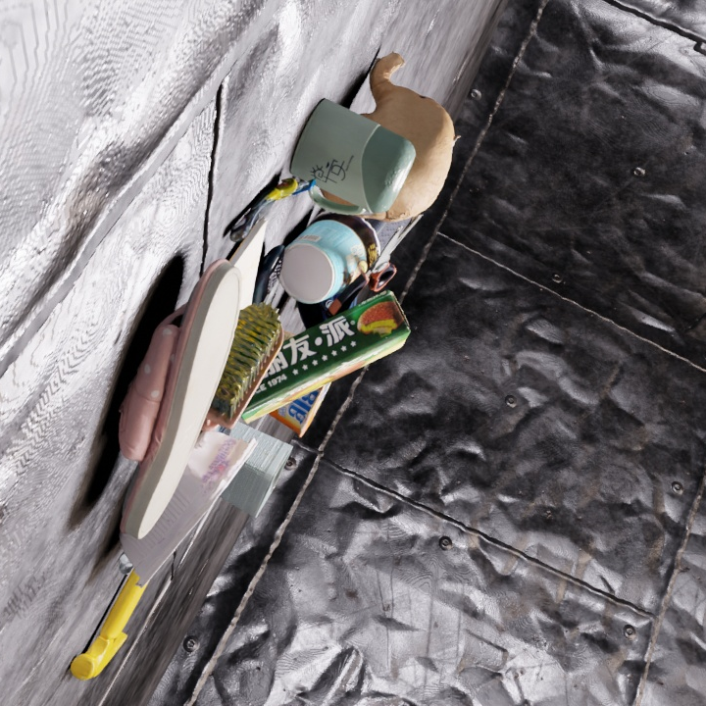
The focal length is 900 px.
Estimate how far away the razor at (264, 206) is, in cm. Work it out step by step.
Edge pixels: (232, 241), (312, 180)
Actual size parallel to the image plane ~ 9.3 cm
Size in pixels = sqrt((312 - 232)**2 + (241 - 180)**2) = 101 px
Distance = focal length * actual size / size in pixels = 900 * 9.3 / 101 = 82.9 cm
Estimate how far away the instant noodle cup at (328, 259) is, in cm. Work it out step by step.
Edge pixels: (284, 288), (372, 226)
Actual size parallel to the image plane ~ 13.6 cm
Size in pixels = sqrt((372 - 284)**2 + (288 - 226)**2) = 108 px
Distance = focal length * actual size / size in pixels = 900 * 13.6 / 108 = 113.3 cm
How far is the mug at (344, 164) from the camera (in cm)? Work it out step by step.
Edge pixels: (297, 138), (400, 190)
Actual size parallel to the image plane ~ 11.9 cm
Size in pixels = sqrt((400 - 297)**2 + (190 - 138)**2) = 115 px
Distance = focal length * actual size / size in pixels = 900 * 11.9 / 115 = 93.1 cm
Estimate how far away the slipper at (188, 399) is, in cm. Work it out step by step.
Edge pixels: (227, 262), (144, 537)
Actual size parallel to the image plane ~ 23.7 cm
Size in pixels = sqrt((227 - 144)**2 + (537 - 262)**2) = 287 px
Distance = focal length * actual size / size in pixels = 900 * 23.7 / 287 = 74.3 cm
